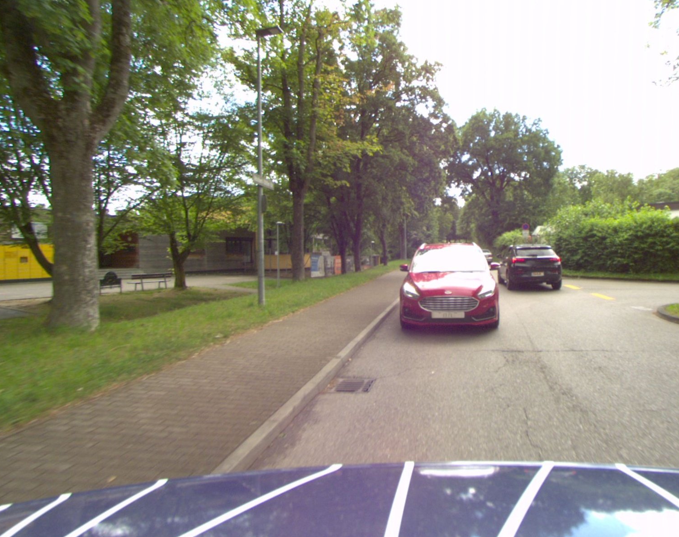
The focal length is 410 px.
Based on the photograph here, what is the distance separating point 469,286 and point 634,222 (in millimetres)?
13864

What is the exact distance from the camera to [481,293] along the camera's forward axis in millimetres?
7019

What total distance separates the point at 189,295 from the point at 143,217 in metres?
4.48

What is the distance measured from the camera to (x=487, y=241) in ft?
177

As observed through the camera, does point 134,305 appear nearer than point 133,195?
Yes

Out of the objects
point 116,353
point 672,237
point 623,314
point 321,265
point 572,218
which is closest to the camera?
point 116,353

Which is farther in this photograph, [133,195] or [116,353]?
[133,195]

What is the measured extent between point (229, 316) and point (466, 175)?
1758 inches

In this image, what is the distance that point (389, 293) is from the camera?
13.9 m

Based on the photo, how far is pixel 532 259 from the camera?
40.3ft

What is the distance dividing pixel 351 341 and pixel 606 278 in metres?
15.6

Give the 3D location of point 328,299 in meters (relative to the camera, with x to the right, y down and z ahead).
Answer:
(-0.20, 0.87, 12.02)

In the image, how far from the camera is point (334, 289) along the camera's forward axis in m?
13.6

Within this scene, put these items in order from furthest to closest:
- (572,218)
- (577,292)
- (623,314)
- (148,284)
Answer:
(148,284), (572,218), (577,292), (623,314)

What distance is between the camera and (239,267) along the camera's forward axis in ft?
120

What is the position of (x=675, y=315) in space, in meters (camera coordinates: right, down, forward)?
(7.02, 0.99, 7.54)

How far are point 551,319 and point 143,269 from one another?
27.8 meters

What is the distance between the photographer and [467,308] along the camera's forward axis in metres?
6.88

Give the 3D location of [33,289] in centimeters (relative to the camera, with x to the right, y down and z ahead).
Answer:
(-1449, 95, 2311)

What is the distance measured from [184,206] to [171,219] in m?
1.11

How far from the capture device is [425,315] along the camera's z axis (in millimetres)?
6604

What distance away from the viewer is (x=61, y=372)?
5.45 metres
